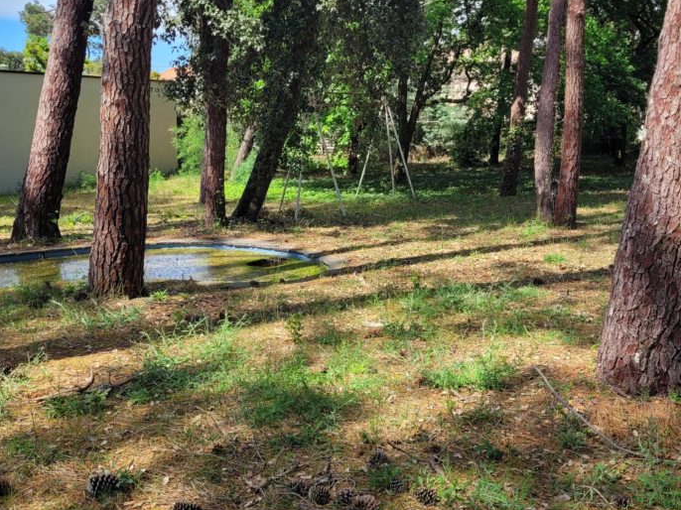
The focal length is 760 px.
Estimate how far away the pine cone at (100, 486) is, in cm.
313.8
